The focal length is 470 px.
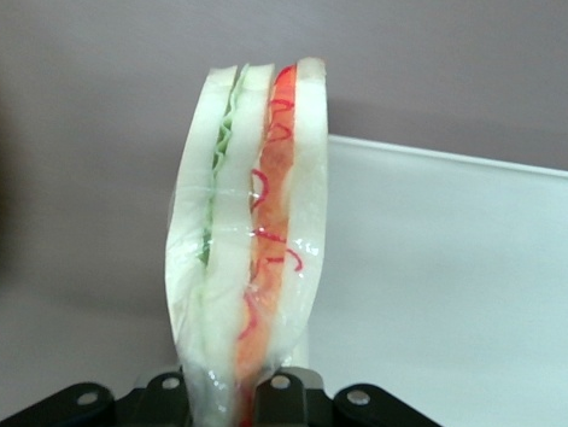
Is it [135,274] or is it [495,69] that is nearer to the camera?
[495,69]

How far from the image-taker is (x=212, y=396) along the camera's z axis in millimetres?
128

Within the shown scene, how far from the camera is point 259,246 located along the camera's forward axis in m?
0.147

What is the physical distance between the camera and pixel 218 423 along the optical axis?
0.125 m

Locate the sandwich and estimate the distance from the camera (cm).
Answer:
(249,264), 14.4 cm

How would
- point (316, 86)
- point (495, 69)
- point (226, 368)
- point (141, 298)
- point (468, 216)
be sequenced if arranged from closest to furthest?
point (226, 368)
point (316, 86)
point (495, 69)
point (468, 216)
point (141, 298)

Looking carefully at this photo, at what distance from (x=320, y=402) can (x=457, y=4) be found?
23.1 centimetres

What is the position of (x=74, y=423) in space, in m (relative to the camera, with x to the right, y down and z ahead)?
(-0.046, 0.046, 0.102)

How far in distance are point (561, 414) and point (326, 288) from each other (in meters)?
0.184

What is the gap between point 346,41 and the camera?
0.860 feet

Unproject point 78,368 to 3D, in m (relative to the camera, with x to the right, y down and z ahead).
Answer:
(-0.141, 0.106, 0.320)

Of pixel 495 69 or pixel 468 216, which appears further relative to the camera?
pixel 468 216

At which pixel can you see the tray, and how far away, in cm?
[489, 300], 30.0 cm

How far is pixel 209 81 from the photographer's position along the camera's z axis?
191 mm

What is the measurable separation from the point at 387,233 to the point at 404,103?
7.9cm

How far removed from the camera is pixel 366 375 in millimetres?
315

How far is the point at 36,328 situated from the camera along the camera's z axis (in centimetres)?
31.2

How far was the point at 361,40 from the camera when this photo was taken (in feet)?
0.859

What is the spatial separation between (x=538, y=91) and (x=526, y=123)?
0.019 metres
